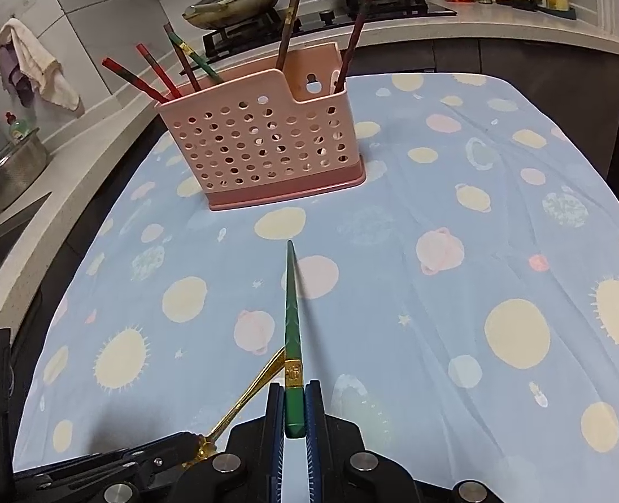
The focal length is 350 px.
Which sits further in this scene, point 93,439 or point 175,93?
point 175,93

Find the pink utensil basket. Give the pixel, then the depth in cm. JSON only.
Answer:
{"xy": [262, 146], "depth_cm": 33.6}

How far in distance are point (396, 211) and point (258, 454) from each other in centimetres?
27.6

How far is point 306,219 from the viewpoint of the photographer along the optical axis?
344mm

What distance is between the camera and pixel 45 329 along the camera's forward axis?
0.378 m

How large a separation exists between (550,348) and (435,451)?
109mm

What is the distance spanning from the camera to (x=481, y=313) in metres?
0.228

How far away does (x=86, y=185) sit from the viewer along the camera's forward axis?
520mm

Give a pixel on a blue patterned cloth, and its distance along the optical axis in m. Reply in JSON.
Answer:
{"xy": [491, 278], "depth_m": 0.246}

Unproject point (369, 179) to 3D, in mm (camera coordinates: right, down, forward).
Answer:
(63, -77, 363)

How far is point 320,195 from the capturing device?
36.3 centimetres

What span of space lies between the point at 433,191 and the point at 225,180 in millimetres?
217

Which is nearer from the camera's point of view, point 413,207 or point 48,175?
point 413,207

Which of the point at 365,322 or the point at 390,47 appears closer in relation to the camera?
the point at 365,322

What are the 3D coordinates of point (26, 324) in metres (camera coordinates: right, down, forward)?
(-0.388, 0.081, 0.357)

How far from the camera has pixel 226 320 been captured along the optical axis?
0.928 feet

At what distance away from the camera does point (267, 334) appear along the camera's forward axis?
10.40 inches

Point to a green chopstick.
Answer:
[290, 312]

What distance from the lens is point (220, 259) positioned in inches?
13.24

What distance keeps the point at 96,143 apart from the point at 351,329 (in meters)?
0.718
